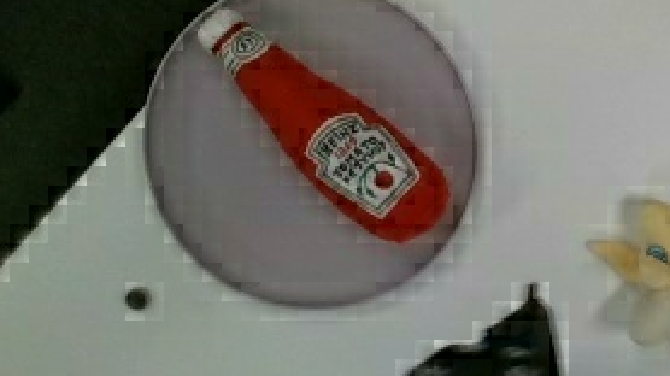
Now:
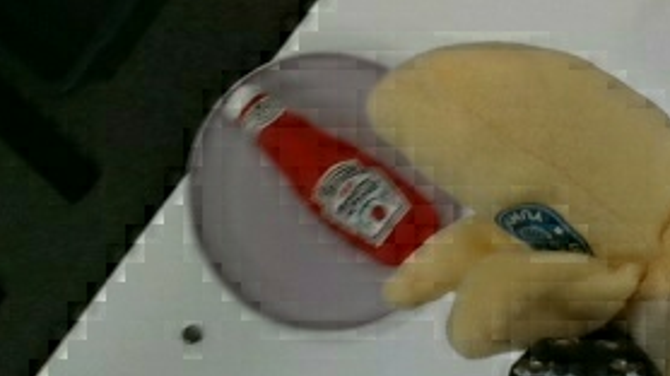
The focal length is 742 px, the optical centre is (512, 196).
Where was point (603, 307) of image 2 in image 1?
moved
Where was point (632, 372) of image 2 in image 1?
on the gripper
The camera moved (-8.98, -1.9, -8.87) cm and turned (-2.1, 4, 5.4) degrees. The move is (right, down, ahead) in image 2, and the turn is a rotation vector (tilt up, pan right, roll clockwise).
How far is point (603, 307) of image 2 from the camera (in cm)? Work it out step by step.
Match in image 1: it moved, so can't triangulate
Depth by eye ≈ 15.5 cm
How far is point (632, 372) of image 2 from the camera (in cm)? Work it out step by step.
Match in image 1: it moves with the camera, so can't triangulate
Depth by eye ≈ 12.4 cm
